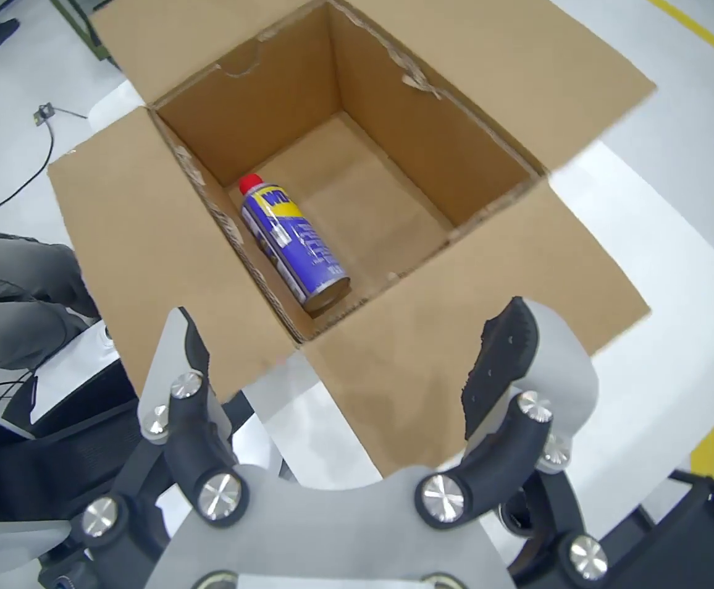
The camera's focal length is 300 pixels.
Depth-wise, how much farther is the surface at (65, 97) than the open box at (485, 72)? Around 103.0 centimetres
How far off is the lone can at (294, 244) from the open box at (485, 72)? Around 24.6 centimetres
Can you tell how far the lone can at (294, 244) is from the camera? Around 33.3 centimetres
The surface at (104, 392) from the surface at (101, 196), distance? Around 62.8 centimetres
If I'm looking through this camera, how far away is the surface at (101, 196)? Around 25.4 centimetres
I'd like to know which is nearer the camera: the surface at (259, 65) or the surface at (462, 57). The surface at (462, 57)
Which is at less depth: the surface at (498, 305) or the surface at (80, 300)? The surface at (498, 305)
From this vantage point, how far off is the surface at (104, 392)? Around 65.2 centimetres
